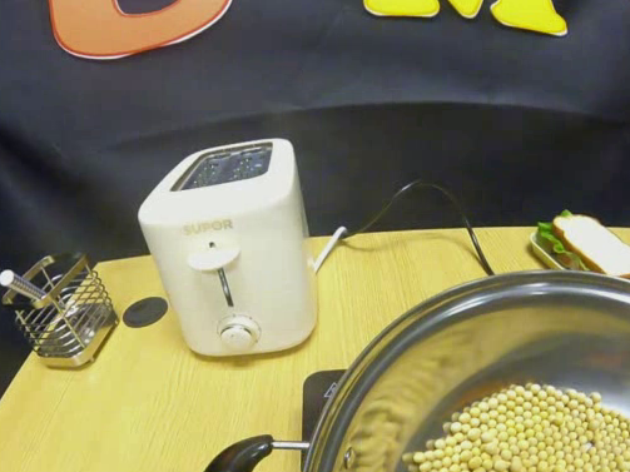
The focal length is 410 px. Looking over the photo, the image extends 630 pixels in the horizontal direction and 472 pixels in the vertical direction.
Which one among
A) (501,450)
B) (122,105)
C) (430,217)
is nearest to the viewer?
(501,450)

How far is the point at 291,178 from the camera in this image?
0.291 meters

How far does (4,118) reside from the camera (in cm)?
44.9

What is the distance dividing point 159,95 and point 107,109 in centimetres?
7.7

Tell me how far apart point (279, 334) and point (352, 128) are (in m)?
0.344

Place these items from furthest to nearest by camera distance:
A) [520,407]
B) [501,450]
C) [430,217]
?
[430,217] → [520,407] → [501,450]

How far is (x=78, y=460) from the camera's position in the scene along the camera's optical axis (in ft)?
0.701

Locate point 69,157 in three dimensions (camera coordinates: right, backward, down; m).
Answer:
(-0.345, -0.496, -0.153)

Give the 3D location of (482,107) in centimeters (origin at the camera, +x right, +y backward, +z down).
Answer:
(23.6, -51.2, -22.2)

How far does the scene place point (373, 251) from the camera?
1.575ft

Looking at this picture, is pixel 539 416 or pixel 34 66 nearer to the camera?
pixel 539 416

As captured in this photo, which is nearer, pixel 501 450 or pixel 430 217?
pixel 501 450

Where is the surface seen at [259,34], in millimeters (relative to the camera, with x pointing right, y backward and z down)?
(-61, -460, -306)

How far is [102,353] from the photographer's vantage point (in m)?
0.332

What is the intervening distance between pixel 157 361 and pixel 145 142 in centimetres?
34.7

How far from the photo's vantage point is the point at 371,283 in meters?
0.414

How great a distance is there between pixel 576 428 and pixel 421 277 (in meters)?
0.265

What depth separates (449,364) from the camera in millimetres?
182

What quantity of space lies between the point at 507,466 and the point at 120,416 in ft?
0.913

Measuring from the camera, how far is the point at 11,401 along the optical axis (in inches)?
10.69

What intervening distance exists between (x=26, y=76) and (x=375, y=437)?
0.646m

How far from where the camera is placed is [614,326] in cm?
18.3
